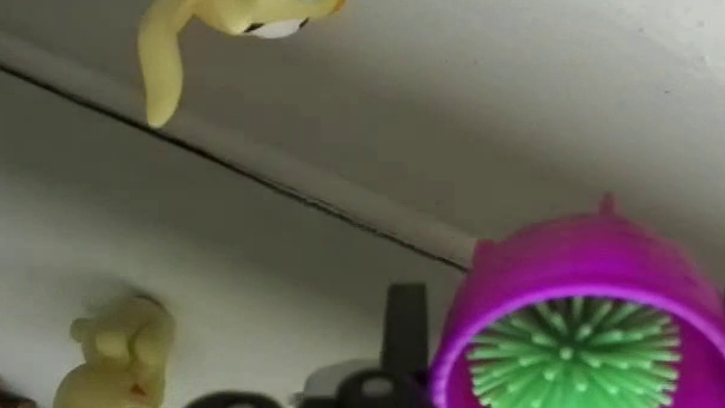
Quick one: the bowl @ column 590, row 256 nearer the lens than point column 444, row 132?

Yes

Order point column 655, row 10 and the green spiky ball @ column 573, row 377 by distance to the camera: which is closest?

The green spiky ball @ column 573, row 377

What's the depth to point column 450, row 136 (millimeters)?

399 mm

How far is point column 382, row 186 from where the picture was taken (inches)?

16.7 in

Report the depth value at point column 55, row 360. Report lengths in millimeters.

554 mm

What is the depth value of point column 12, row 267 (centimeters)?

50.9 cm

